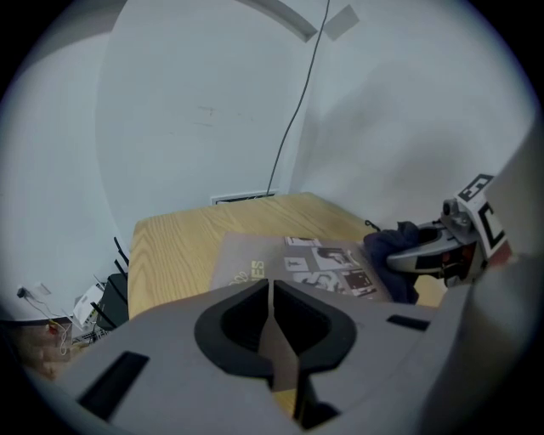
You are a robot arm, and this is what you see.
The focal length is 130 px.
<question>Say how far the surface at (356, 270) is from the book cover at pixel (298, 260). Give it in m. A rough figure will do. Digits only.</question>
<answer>0.09</answer>
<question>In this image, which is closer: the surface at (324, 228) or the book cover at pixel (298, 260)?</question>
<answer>book cover at pixel (298, 260)</answer>
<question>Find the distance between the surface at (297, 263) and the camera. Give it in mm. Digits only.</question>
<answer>151</answer>
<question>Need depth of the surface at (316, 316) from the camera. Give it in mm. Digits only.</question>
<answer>55</answer>
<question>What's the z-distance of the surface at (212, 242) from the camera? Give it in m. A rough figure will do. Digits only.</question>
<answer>0.20</answer>
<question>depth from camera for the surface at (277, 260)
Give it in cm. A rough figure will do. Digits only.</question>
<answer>15</answer>
